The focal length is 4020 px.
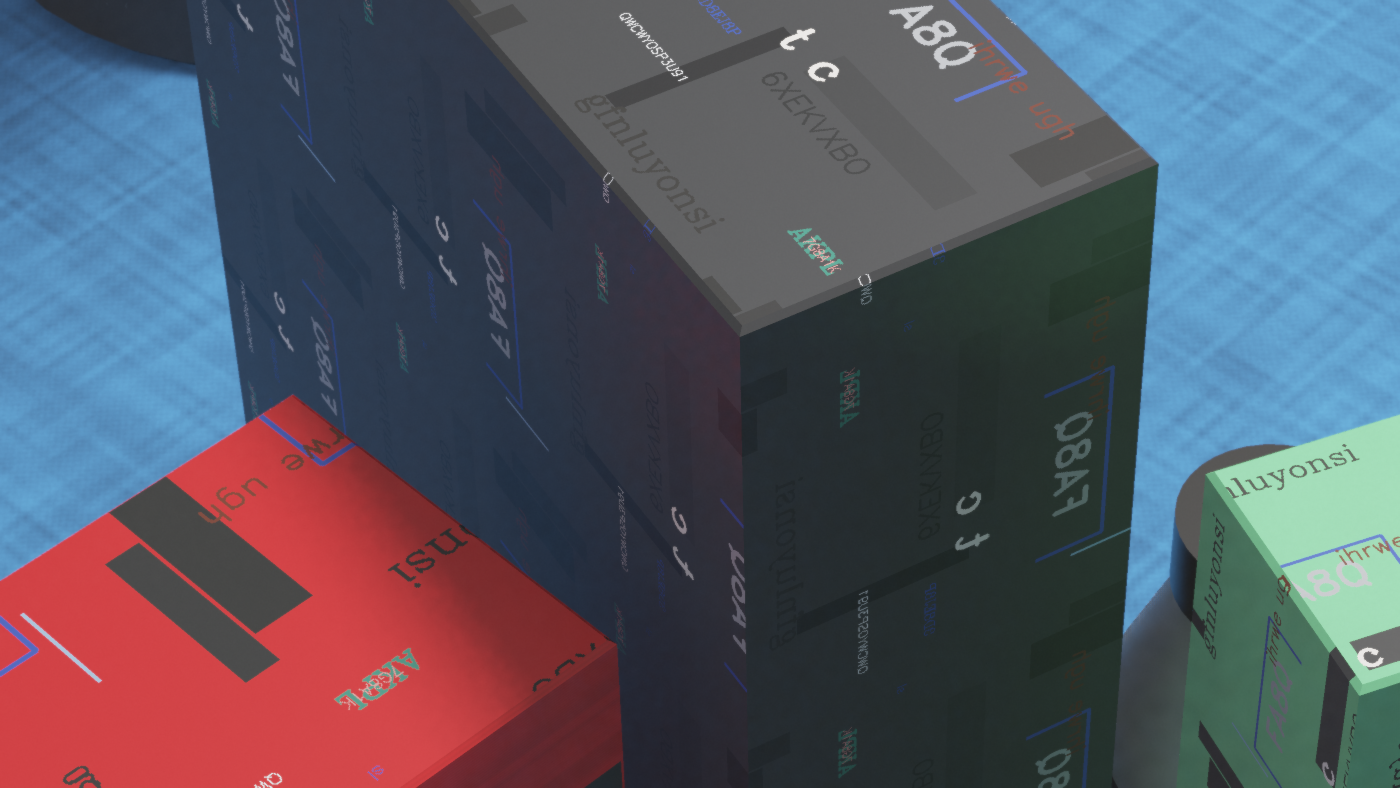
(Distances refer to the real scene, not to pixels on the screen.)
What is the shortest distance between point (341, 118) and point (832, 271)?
4.68 inches

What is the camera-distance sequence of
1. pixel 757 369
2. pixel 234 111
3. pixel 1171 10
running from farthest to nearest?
pixel 1171 10 > pixel 234 111 > pixel 757 369

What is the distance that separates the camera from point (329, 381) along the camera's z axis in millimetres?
616

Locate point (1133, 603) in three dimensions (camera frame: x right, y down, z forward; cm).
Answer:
(7.9, 3.8, 72.8)

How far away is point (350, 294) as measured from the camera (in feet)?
1.932

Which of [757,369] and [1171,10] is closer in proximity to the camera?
[757,369]

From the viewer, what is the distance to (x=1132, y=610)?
28.63 inches

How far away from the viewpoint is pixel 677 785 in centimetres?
53.9

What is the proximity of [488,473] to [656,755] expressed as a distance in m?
0.049

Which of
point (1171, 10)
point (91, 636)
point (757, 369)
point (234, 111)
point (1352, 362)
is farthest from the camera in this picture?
point (1171, 10)

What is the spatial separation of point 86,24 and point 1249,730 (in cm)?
41.5

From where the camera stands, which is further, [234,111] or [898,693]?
[234,111]

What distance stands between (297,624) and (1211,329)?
0.323 metres

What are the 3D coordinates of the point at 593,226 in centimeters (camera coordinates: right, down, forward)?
(-1.3, -2.0, 48.8)

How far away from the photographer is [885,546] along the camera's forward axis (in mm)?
497

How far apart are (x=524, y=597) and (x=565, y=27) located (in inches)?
2.80

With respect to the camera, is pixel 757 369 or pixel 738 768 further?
pixel 738 768

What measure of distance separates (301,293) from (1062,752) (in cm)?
14.3

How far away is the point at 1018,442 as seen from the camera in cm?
49.8

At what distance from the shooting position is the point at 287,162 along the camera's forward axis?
59.3cm

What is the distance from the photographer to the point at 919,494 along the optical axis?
1.622 feet

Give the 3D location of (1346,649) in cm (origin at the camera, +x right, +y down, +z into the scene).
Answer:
(7.5, 3.0, 46.9)

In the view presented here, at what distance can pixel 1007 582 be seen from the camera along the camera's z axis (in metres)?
0.515
